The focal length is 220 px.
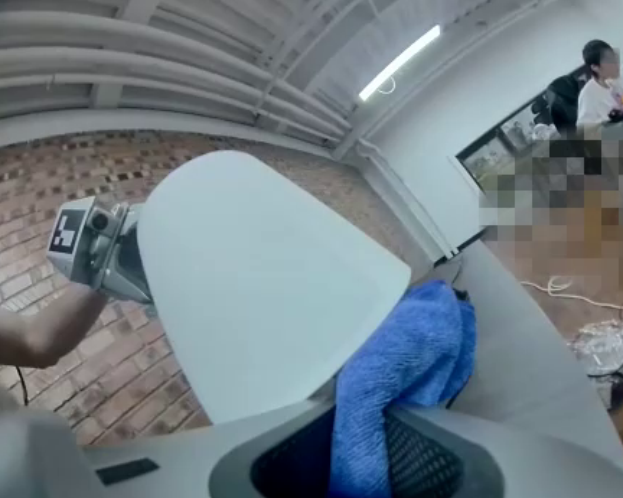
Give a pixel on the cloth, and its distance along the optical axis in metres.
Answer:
[397,358], 0.083 metres

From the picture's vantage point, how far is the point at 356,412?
7.7cm

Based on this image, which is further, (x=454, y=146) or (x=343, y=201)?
(x=454, y=146)

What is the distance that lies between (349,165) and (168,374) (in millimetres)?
3821

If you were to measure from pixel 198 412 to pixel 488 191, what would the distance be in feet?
14.068

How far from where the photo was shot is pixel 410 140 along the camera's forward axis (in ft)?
10.620

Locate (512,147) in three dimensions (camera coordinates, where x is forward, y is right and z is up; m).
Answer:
(2.553, 3.106, 1.837)

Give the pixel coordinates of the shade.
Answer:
(253, 287)

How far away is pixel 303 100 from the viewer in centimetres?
210.1

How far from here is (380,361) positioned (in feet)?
0.274

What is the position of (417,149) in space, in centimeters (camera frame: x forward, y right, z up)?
(321.8, 164.4, 169.0)

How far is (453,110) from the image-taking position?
2.797 m

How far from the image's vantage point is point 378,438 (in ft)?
0.233

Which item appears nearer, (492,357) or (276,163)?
(492,357)

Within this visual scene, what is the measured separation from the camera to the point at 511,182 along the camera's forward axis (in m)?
2.688

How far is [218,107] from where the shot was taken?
1.982 meters

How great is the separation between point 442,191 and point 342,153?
67.06 inches

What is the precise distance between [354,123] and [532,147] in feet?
7.936

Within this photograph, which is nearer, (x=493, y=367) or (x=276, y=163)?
(x=493, y=367)
